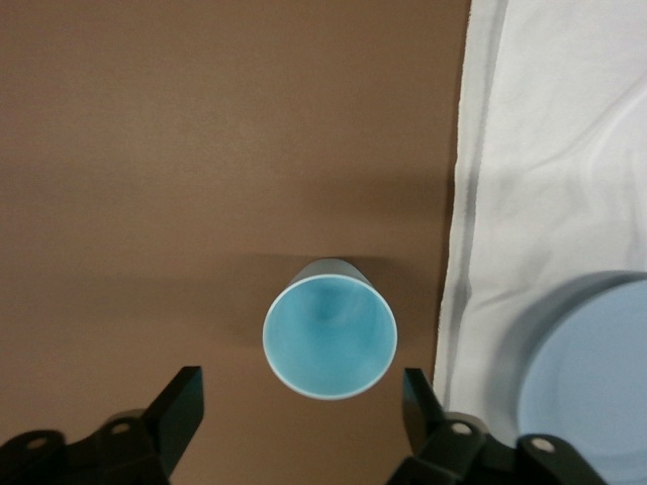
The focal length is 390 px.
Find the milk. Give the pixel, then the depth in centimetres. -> I can't tell, because I don't see any milk.
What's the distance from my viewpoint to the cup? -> Roughly 30.4cm.
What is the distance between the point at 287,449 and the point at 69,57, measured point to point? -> That's roughly 33.9cm.
